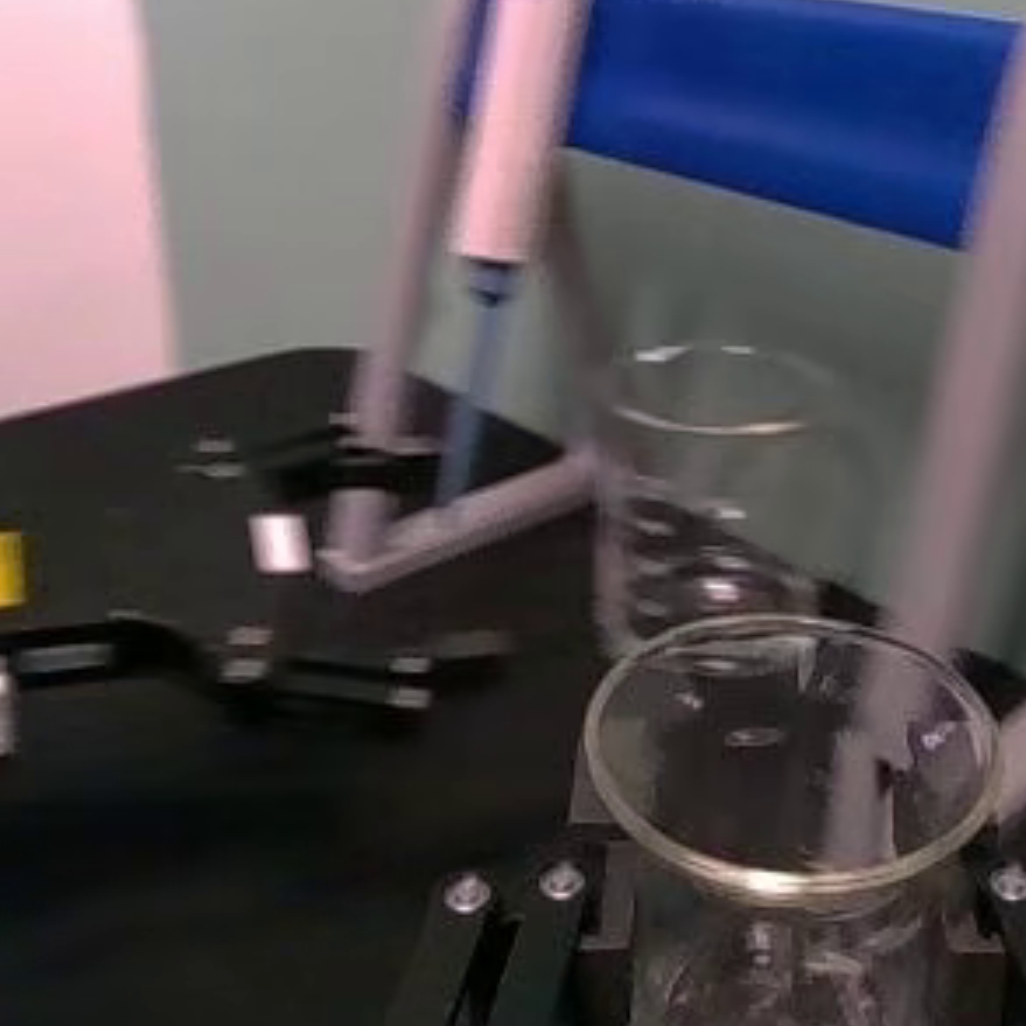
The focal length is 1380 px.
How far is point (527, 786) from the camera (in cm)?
47.6
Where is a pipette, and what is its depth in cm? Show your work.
Pixel: (523, 92)
Endpoints: (459, 194), (542, 208)
Apparent size = √((542 − 459)² + (208 − 194)²) = 84 px
Actual size ≈ 3.2 cm
Distance from the camera = focal length × actual size ÷ apparent size = 1380 × 3.2 ÷ 84 = 52.6 cm
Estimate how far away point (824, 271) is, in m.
0.587
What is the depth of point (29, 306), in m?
1.009
